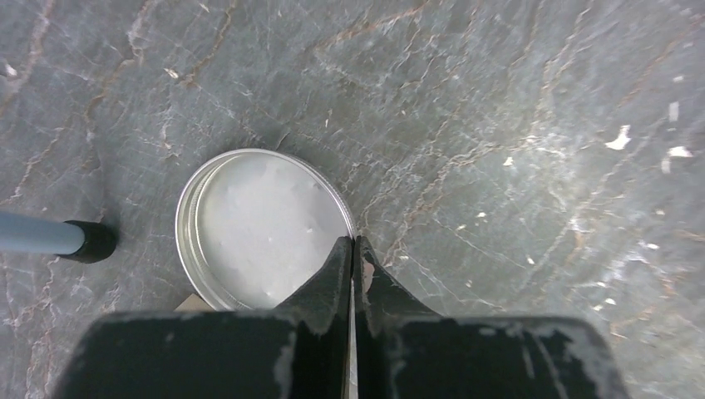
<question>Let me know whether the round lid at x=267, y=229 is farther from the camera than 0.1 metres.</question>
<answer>yes</answer>
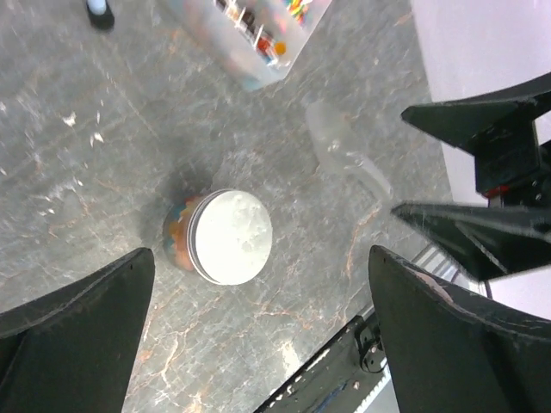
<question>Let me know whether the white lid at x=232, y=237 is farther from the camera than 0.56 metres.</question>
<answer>no</answer>
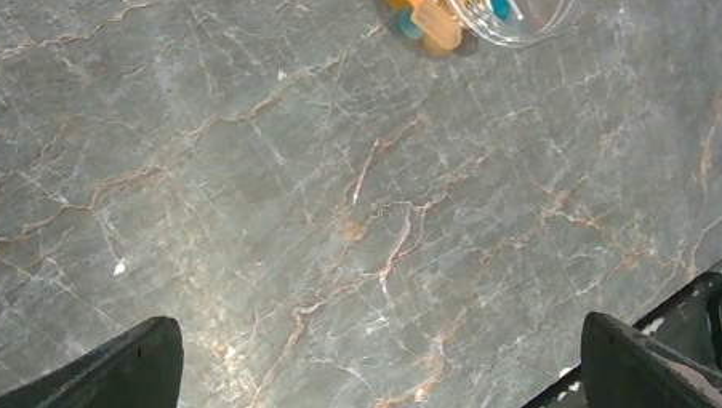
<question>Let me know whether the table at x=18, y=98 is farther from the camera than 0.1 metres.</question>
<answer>yes</answer>
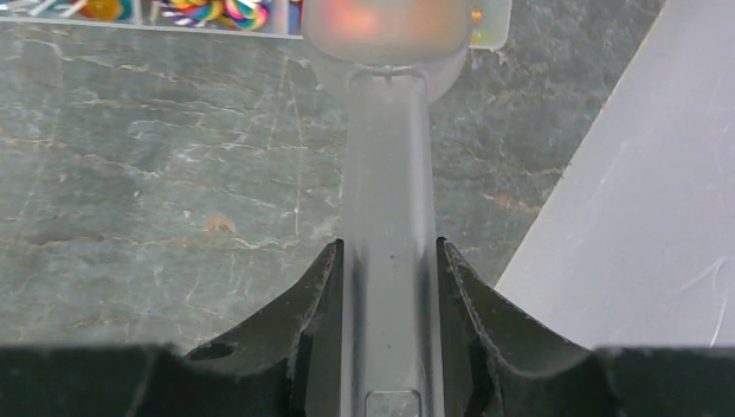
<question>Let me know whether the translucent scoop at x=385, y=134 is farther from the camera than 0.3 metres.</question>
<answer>no</answer>
